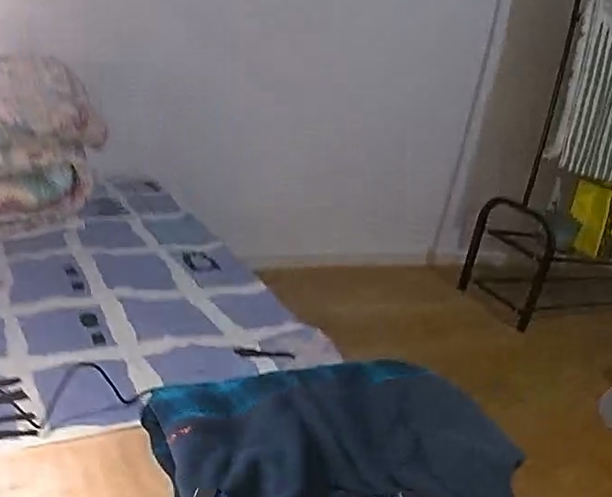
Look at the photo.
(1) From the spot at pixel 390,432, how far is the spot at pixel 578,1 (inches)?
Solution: ~82.0 in.
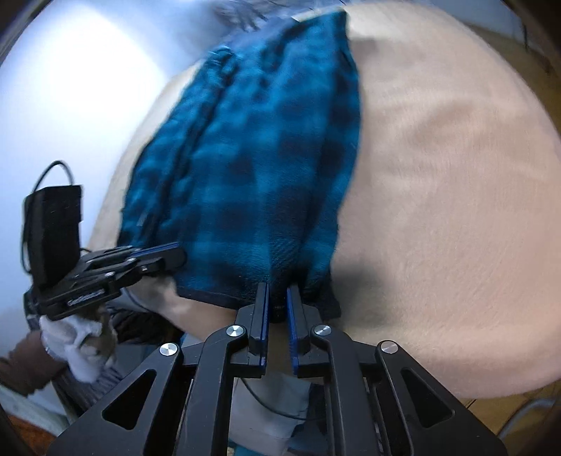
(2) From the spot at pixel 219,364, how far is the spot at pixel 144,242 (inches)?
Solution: ~8.5 in.
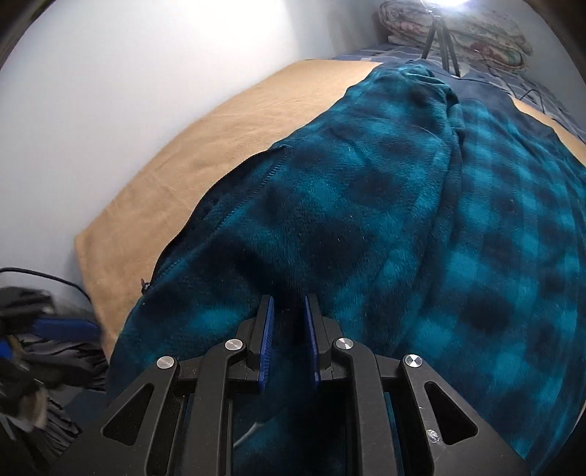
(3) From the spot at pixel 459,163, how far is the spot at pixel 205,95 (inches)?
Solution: ~19.8 in.
